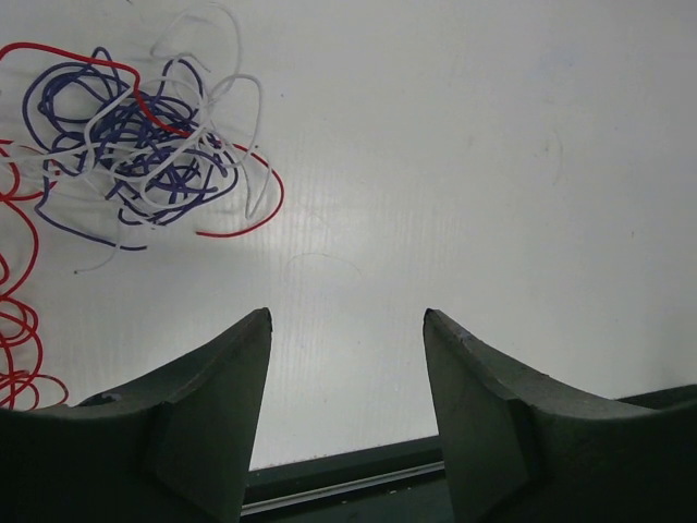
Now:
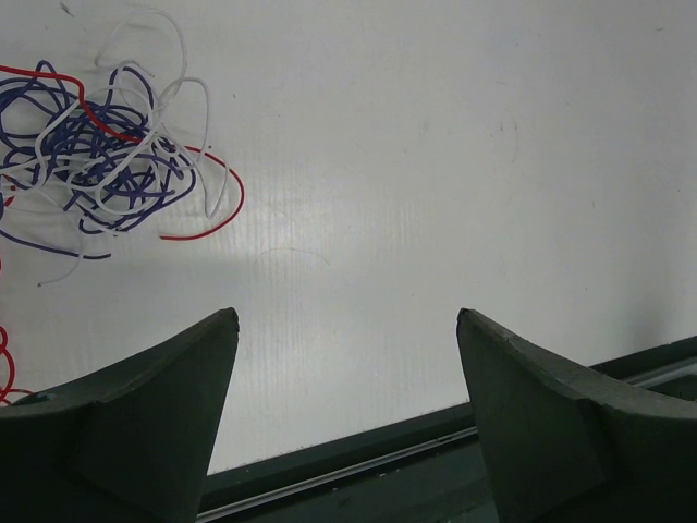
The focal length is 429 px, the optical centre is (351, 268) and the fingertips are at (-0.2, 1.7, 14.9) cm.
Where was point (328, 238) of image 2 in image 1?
[362, 247]
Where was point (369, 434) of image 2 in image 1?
[384, 449]
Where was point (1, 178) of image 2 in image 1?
[49, 162]
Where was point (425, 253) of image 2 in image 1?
[457, 270]
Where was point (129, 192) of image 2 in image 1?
[171, 185]
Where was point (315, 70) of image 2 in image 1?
[366, 75]
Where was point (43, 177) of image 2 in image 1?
[90, 164]
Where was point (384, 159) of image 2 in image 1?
[426, 171]
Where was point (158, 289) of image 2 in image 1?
[189, 285]
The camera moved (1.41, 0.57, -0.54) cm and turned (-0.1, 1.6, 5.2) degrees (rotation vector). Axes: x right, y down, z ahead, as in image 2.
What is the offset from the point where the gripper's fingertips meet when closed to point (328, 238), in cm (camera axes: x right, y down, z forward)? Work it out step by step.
Match in image 1: (362, 247)
Lens distortion: small
Corrected for the turn = (362, 247) rotated by (0.1, -1.6, -5.2) degrees = (348, 246)
Parallax in x = 348 - 328 = 20 px
Pixels from centre = 348 - 351 = -3 px
Depth = (focal length · move right - pixels from centre · move ahead) / parallax = (429 · 1.41 - (-3) · (-0.54)) / 20 = (604.89 - 1.62) / 20 = 603.27 / 20 = 30.2 cm
Right of the camera = (x - centre x) · depth / focal length = (328 - 351) · 30.2 / 429 = -1.6 cm
Down from the camera = (y - centre y) · depth / focal length = (238 - 268) · 30.2 / 429 = -2.1 cm
Offset = (right, down, depth) - fingertips = (-1.6, -2.1, 30.2) - (-0.2, 1.7, 14.9) = (-1.4, -3.8, 15.3) cm
Between the fingers? no
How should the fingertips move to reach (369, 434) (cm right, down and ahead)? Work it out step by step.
Match in image 1: (384, 449)
Lens distortion: small
Corrected for the turn = (384, 449) rotated by (0.1, -1.6, -5.2) degrees = (388, 445)
Parallax in x = 388 - 369 = 19 px
Pixels from centre = 388 - 351 = 37 px
Depth = (focal length · move right - pixels from centre · move ahead) / parallax = (429 · 1.41 - 37 · (-0.54)) / 19 = (604.89 - (-19.98)) / 19 = 624.87 / 19 = 32.9 cm
Right of the camera = (x - centre x) · depth / focal length = (369 - 351) · 32.9 / 429 = 1.4 cm
Down from the camera = (y - centre y) · depth / focal length = (434 - 268) · 32.9 / 429 = 12.7 cm
Offset = (right, down, depth) - fingertips = (1.4, 12.7, 32.9) - (-0.2, 1.7, 14.9) = (1.6, 11.0, 18.0) cm
Between the fingers? no
